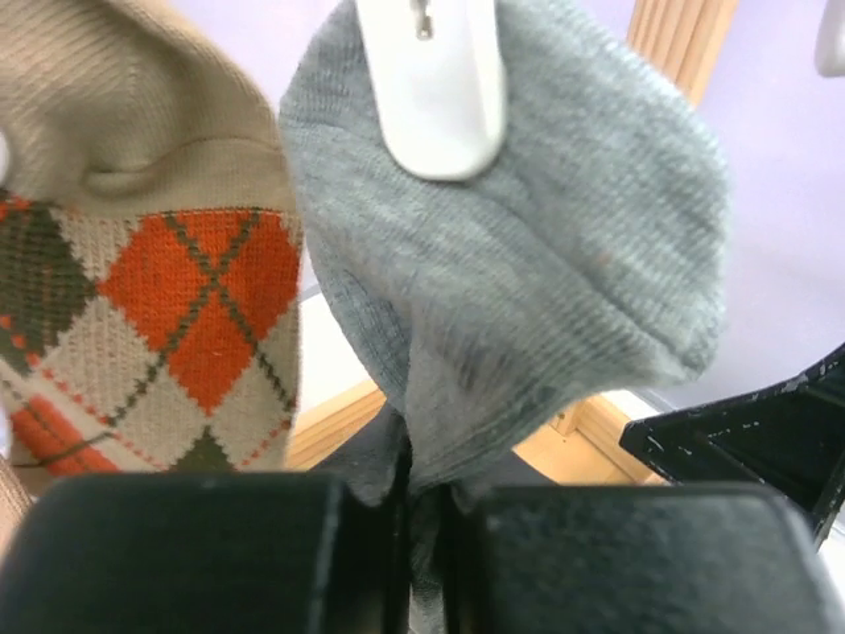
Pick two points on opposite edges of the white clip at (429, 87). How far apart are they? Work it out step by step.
Actual size ≈ 1.7 cm
Endpoints: (375, 95), (504, 77)
Size in the image = √((504 − 375)² + (95 − 77)²) = 130 px
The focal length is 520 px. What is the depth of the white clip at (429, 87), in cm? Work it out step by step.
Distance = focal length × actual size / size in the image = 520 × 1.7 / 130 = 6.8 cm
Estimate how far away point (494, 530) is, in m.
0.034
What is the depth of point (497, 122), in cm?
6.5
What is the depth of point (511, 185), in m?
0.067
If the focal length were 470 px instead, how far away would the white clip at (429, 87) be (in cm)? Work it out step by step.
Distance = focal length × actual size / size in the image = 470 × 1.7 / 130 = 6.1 cm
